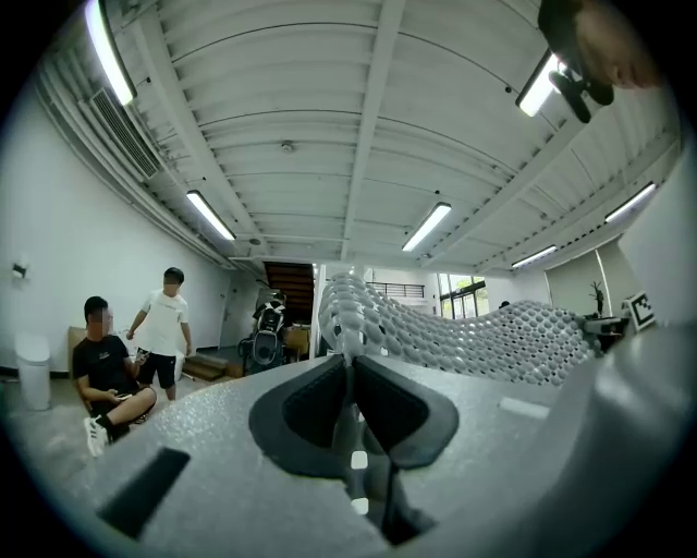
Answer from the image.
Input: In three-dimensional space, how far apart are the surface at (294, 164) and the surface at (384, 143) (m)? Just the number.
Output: 0.96
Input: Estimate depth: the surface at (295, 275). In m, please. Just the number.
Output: 4.08
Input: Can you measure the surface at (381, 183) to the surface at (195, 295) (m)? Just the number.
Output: 4.15
